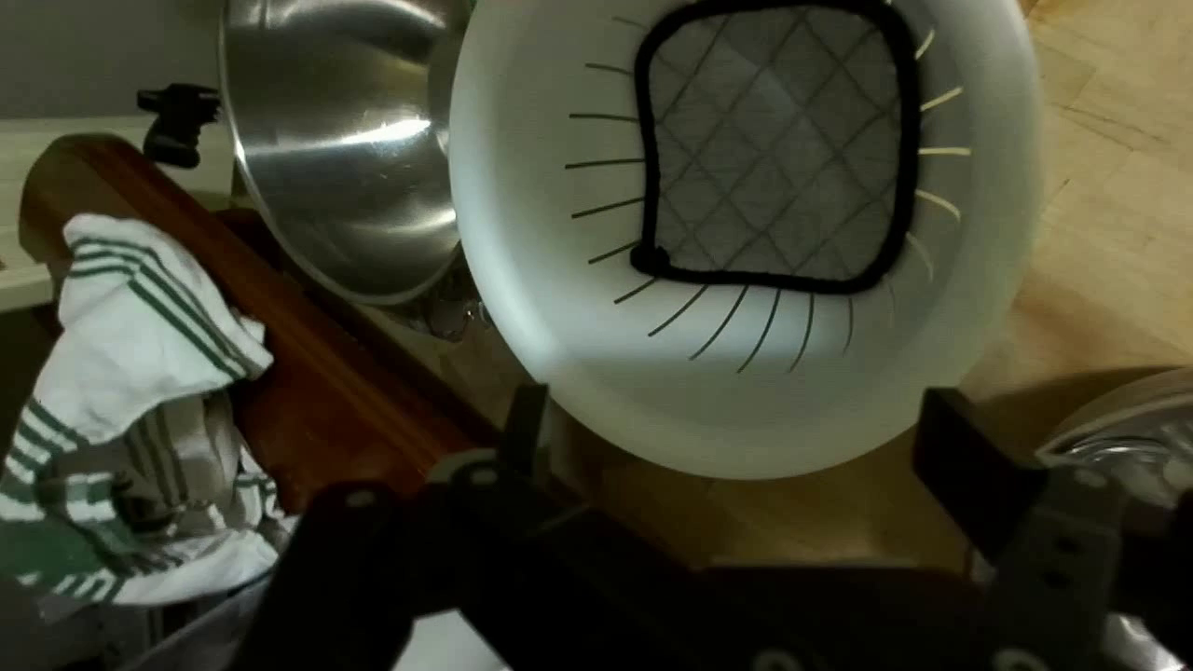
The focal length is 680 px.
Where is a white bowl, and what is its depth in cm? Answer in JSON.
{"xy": [561, 318], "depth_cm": 37.0}
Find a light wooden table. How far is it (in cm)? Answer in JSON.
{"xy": [1090, 232], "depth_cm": 34.3}
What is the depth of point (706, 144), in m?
0.401
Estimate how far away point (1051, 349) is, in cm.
36.8
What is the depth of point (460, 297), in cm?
54.8
